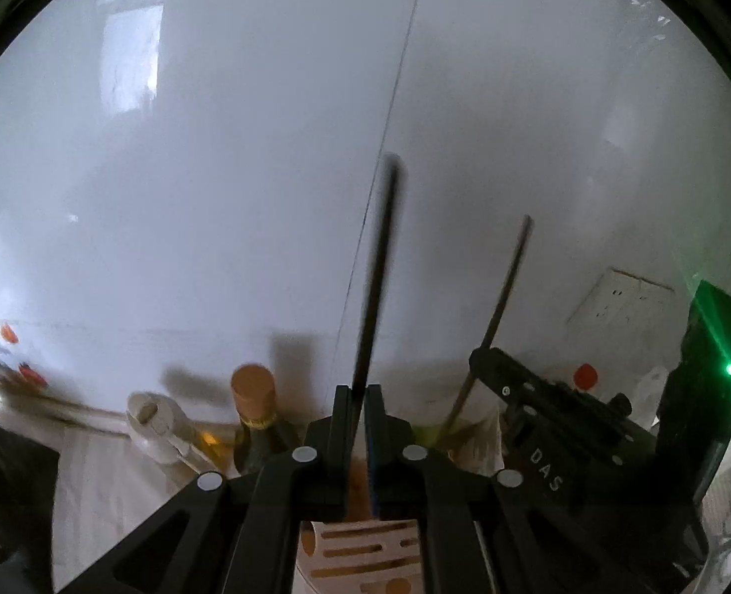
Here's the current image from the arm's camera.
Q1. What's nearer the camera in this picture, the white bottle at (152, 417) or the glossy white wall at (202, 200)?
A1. The glossy white wall.

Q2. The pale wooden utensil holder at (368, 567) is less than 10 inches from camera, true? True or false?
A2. True.

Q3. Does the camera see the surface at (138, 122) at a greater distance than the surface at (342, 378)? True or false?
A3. False.

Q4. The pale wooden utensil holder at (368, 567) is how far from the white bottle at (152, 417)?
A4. 8.4 inches.

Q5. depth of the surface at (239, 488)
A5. 2.4 inches.

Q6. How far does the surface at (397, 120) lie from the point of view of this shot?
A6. 5.6 inches.

